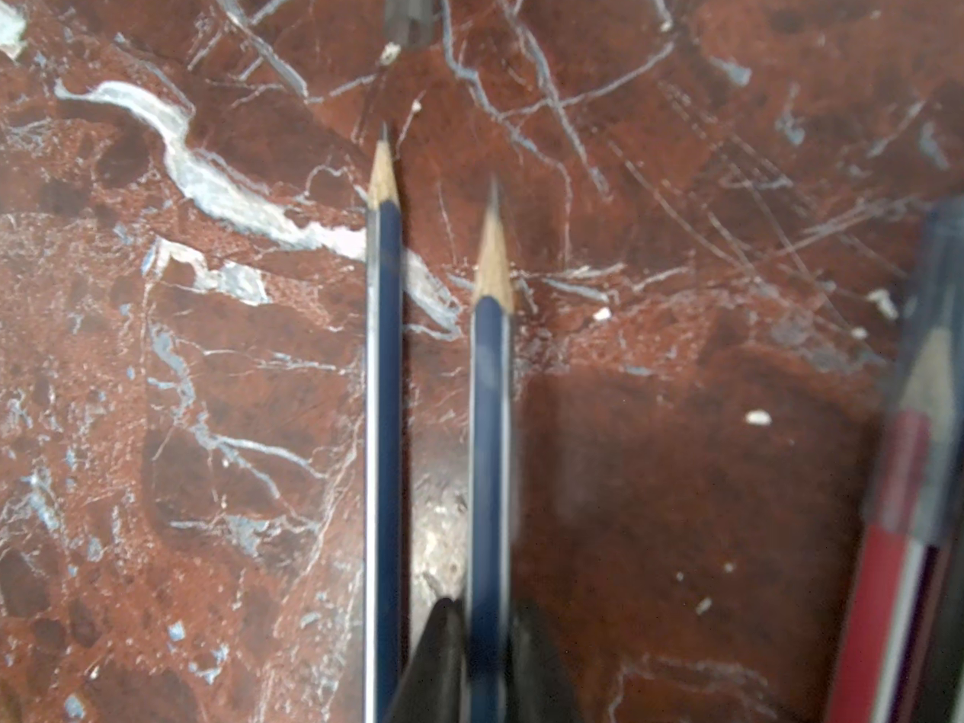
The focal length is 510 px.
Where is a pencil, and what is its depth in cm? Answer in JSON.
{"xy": [383, 217], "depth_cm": 10.1}
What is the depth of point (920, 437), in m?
0.074
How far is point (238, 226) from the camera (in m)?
0.118
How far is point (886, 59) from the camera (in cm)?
8.4
